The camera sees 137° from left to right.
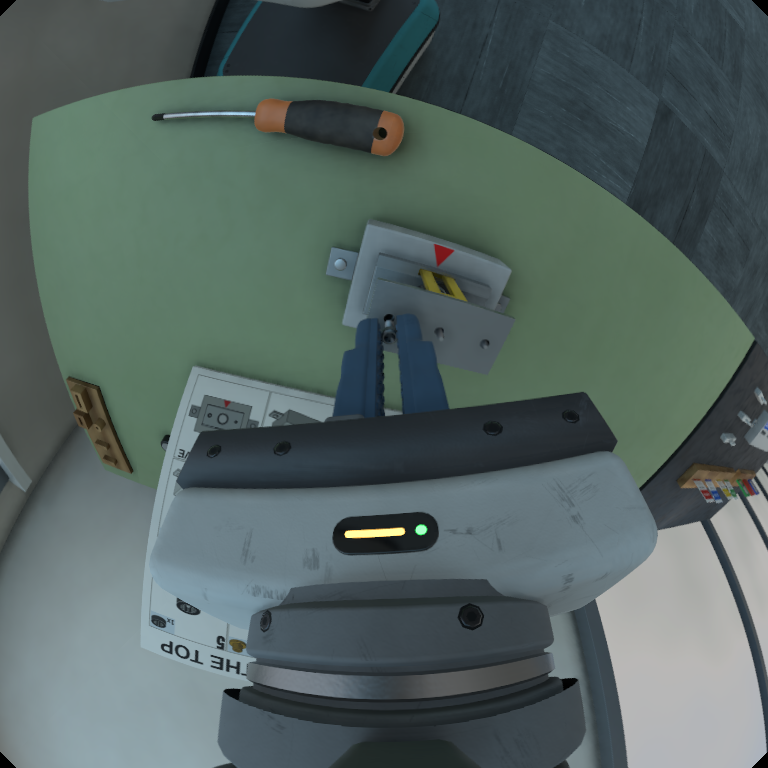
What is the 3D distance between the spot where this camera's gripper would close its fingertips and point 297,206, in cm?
13.6

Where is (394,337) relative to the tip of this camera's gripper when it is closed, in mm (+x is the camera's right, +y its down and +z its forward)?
(3, 2, -1)

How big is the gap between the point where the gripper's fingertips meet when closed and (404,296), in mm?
24

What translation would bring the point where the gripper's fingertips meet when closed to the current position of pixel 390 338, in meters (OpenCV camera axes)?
(0.001, 0.003, 0.001)

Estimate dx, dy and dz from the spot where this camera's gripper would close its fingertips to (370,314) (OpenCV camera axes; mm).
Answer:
(-10, -13, 13)

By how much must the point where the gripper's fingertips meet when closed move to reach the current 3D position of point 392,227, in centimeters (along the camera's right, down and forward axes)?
(0.3, -8.4, 4.5)

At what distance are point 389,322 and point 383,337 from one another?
13mm

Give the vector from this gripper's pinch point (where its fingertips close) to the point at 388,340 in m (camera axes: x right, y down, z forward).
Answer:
(-0.001, 0.004, 0.001)

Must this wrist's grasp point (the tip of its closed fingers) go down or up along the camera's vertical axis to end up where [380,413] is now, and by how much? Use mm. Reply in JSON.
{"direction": "down", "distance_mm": 36}

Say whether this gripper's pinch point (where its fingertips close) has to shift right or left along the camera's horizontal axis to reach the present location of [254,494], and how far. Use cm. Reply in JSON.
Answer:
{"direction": "left", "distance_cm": 3.1}

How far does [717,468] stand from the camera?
0.467 metres

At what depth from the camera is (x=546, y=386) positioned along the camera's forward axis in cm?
31.6

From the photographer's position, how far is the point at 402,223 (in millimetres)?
221

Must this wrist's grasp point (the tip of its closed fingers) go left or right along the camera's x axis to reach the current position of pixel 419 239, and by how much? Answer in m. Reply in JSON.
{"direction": "right", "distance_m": 0.021}

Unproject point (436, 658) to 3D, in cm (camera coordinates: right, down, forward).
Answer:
(0.7, 3.5, 3.0)

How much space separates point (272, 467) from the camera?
0.070 m

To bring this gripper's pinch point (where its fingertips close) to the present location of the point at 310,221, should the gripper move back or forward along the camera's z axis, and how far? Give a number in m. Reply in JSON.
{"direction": "forward", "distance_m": 0.056}

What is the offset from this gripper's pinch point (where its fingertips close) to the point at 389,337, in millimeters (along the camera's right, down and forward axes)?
(0, 2, 0)
